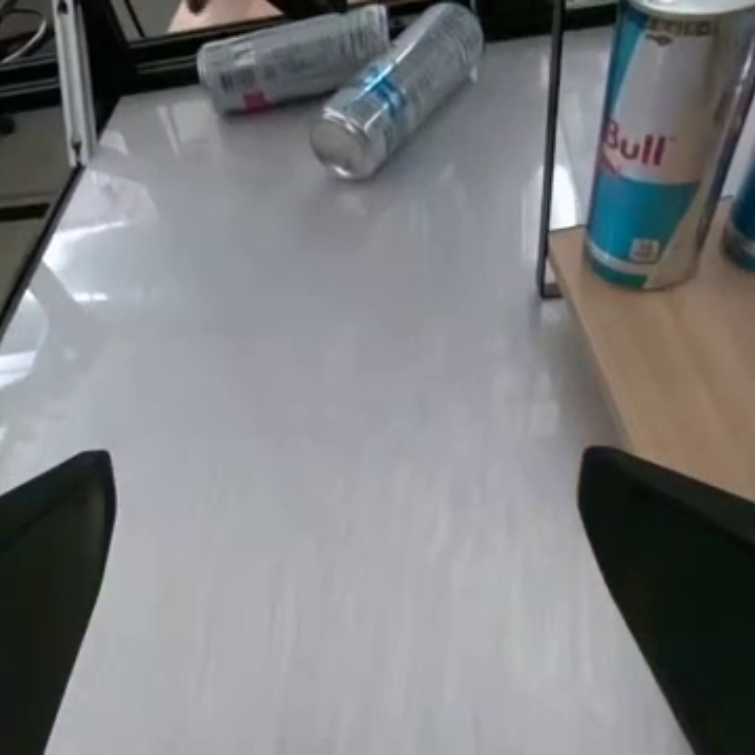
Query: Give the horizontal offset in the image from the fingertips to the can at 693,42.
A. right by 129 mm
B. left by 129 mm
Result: A. right by 129 mm
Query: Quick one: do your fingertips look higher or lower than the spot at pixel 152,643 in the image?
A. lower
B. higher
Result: B. higher
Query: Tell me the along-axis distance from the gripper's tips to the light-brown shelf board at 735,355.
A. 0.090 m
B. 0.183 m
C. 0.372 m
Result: B. 0.183 m
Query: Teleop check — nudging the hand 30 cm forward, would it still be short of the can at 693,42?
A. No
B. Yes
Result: A. No
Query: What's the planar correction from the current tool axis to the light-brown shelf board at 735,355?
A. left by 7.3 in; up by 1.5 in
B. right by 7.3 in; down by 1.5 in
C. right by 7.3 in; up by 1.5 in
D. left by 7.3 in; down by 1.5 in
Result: B. right by 7.3 in; down by 1.5 in
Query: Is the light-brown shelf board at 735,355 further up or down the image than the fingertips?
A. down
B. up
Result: B. up
